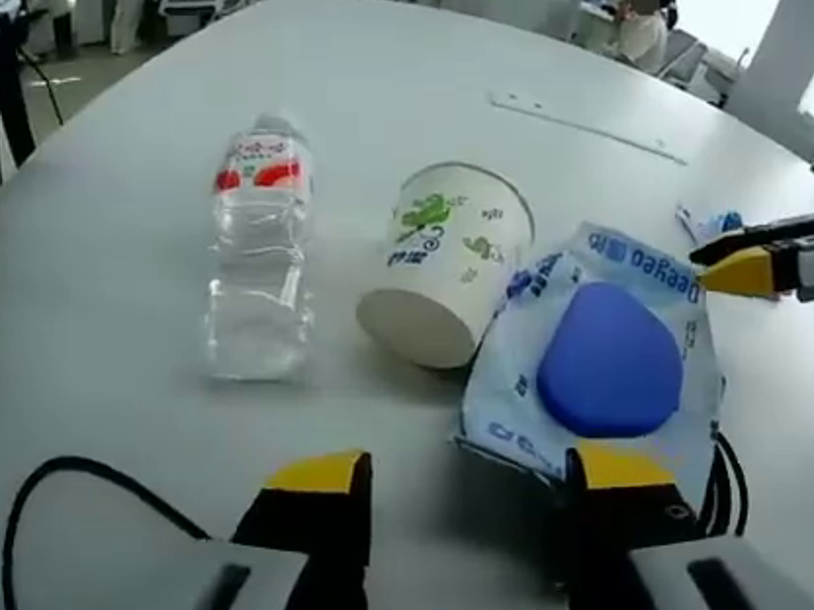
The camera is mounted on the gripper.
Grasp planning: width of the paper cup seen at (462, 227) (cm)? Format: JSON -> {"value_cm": 5.5}
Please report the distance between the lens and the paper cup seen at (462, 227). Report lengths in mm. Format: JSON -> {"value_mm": 172}
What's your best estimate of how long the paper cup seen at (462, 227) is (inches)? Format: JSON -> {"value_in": 3.8}
